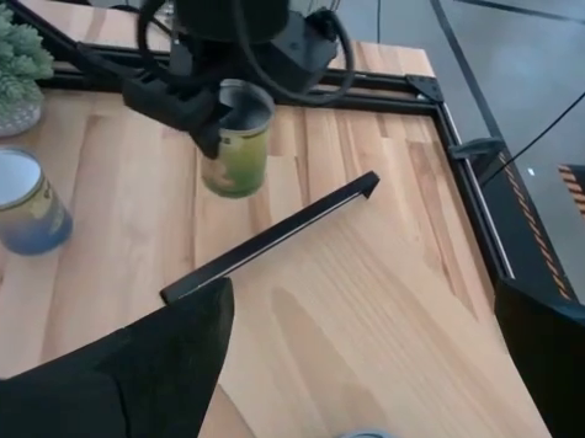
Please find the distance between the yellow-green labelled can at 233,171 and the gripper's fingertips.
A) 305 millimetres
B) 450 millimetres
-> A)
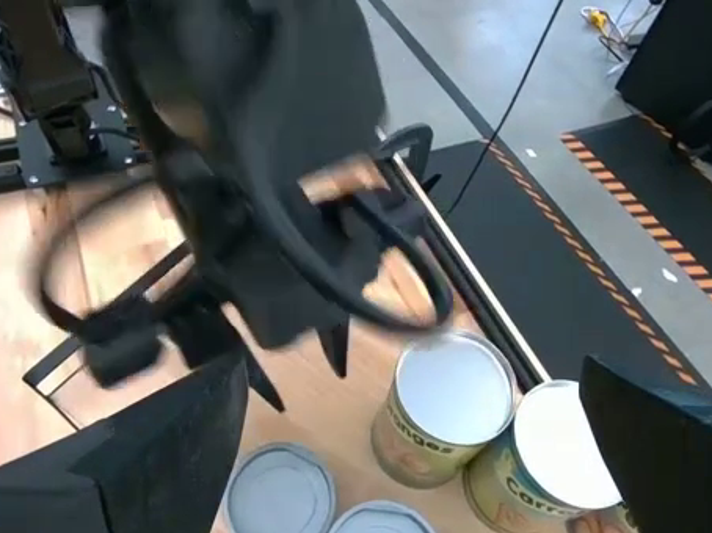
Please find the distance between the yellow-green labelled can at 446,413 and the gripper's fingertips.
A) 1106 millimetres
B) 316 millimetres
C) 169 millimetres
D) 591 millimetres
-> C)
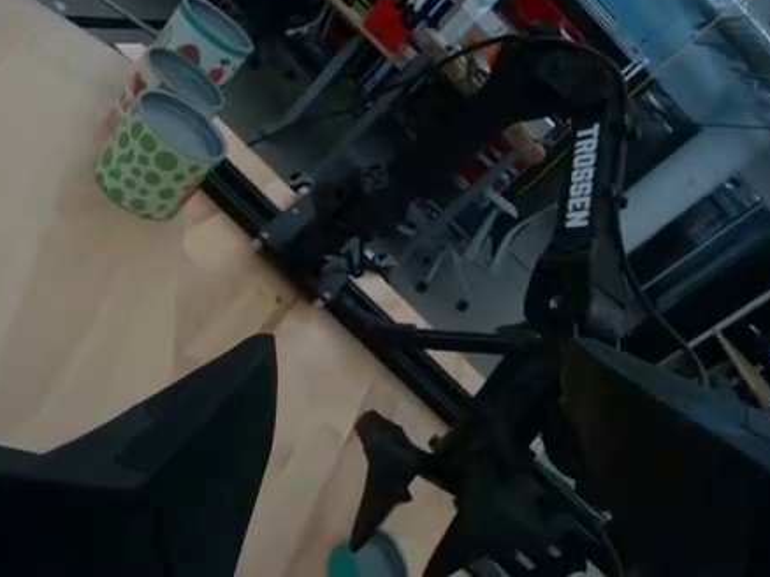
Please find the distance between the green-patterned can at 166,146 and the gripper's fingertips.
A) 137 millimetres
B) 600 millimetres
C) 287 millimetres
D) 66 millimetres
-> C)
